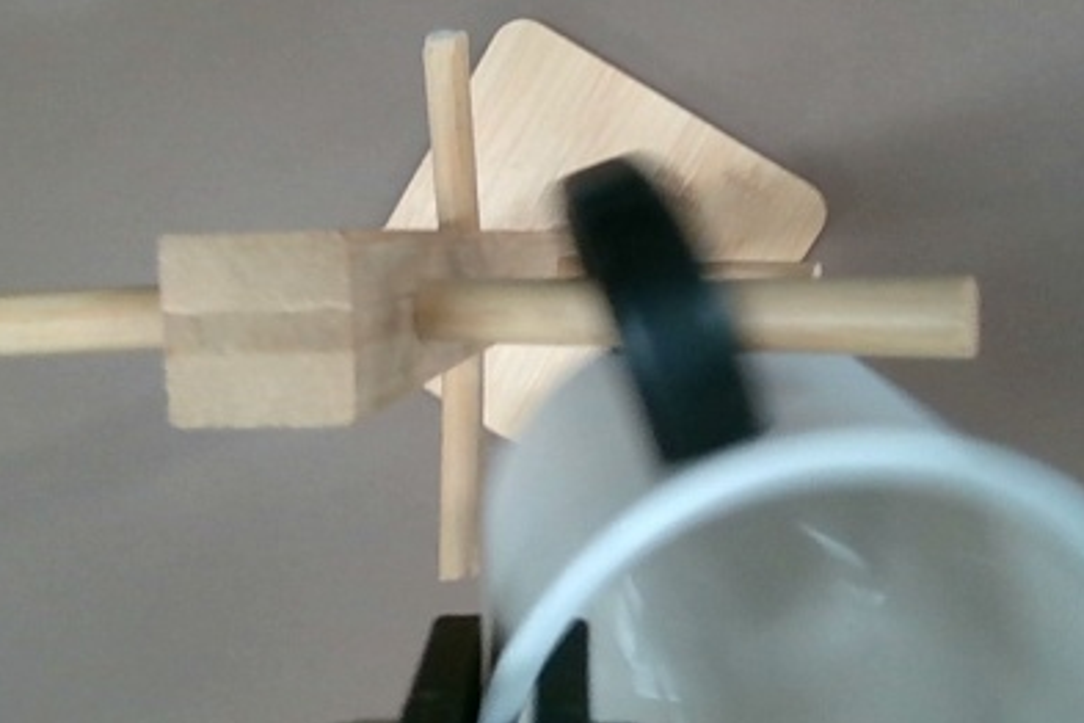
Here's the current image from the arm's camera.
Input: Considering only the image's vertical axis, to reach the handle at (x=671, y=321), which way does the white cup need to move?
(A) up
(B) down
Output: A
Input: Tell me whether the handle has to head closer to the camera or farther from the camera to reach the white cup.
(A) closer
(B) farther
Output: B
Input: hey, in this photo is the handle on the left or right side of the white cup?
(A) left
(B) right
Output: A
